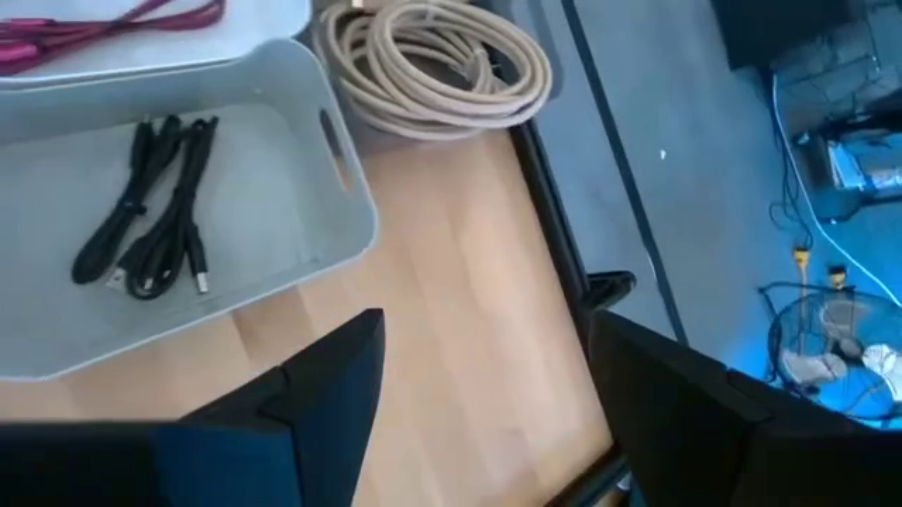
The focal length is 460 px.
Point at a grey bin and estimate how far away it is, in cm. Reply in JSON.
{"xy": [286, 210], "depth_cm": 33.5}
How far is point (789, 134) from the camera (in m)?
2.676
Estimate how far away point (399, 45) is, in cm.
38.5
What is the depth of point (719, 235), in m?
2.195
